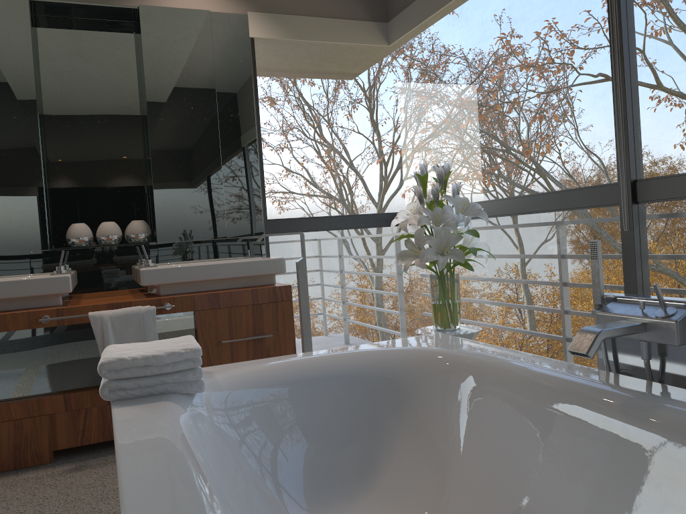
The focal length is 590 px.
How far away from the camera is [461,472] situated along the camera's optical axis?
1886mm

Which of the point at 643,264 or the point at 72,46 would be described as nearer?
the point at 72,46

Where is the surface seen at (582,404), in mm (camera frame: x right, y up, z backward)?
(629, -403, -1559)

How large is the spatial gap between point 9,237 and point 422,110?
21.9 metres

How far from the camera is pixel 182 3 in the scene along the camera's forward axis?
3.42m

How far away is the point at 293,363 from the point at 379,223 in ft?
6.17

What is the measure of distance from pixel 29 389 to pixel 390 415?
1722 mm

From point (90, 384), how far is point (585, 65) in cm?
384

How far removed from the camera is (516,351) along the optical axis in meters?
2.05

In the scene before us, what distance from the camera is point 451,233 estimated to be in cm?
287

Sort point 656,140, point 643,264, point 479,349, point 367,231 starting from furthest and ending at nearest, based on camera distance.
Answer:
point 367,231 → point 643,264 → point 656,140 → point 479,349

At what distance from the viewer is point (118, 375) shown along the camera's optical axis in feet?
5.74

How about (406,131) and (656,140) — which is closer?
(656,140)

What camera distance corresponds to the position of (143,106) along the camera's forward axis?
349 cm

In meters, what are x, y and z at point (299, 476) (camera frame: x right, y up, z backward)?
(-0.15, -0.75, -1.98)

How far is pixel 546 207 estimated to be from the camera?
108 inches

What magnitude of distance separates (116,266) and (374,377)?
1784mm

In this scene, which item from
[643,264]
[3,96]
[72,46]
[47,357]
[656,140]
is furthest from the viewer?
[643,264]

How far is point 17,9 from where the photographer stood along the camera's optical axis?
10.1 feet

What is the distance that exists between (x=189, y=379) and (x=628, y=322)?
4.17 feet

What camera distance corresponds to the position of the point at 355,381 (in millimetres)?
2165

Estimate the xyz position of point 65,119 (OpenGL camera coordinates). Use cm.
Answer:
(-158, 75, -337)

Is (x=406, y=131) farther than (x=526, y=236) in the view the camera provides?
Yes
